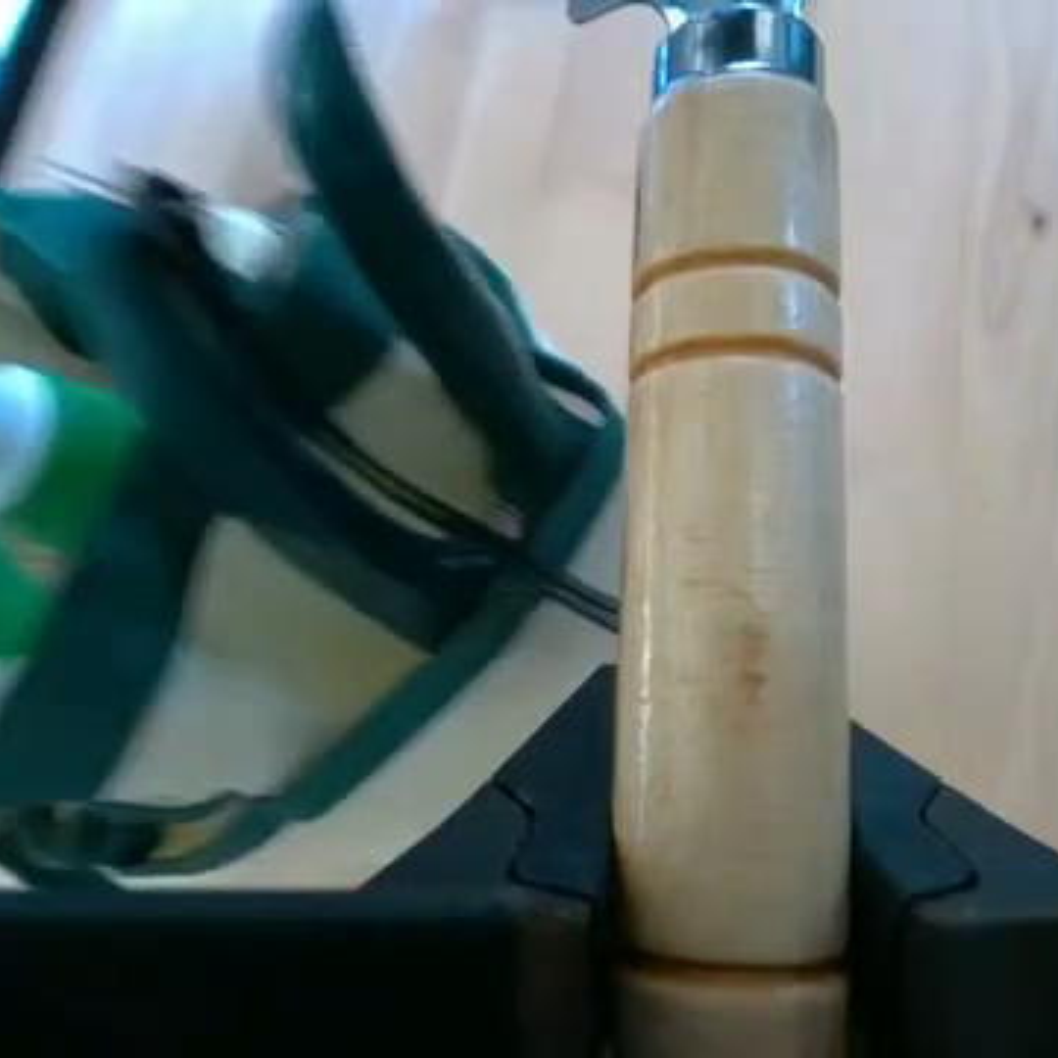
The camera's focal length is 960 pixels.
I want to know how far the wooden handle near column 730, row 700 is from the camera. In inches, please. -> 2.6
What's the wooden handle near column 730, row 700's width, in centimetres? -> 1.6
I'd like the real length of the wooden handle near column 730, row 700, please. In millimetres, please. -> 68
